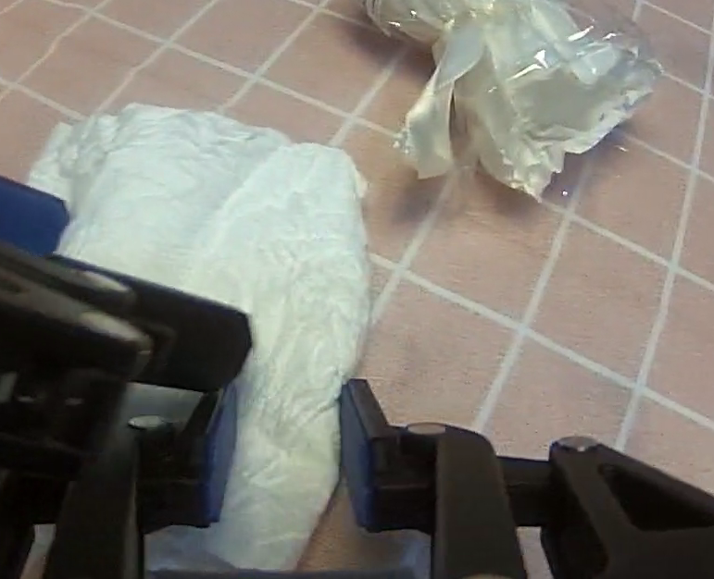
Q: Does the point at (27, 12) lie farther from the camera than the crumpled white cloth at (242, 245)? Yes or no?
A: yes
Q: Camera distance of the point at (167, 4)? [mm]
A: 250 millimetres
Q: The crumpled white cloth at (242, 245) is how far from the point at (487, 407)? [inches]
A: 3.1 inches
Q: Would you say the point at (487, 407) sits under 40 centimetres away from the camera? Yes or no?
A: yes
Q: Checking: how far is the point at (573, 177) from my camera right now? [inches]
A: 8.7 inches
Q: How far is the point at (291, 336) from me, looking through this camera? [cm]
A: 13.8 centimetres
